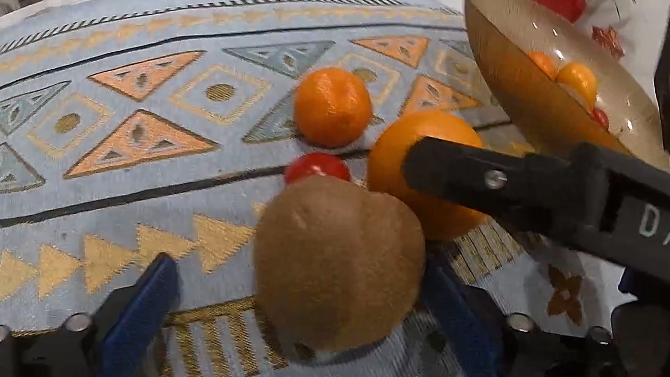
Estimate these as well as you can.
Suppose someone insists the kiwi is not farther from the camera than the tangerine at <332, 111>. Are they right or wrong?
Right
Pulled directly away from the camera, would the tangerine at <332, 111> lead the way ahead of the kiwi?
Yes
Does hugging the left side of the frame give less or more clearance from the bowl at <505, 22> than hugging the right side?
More
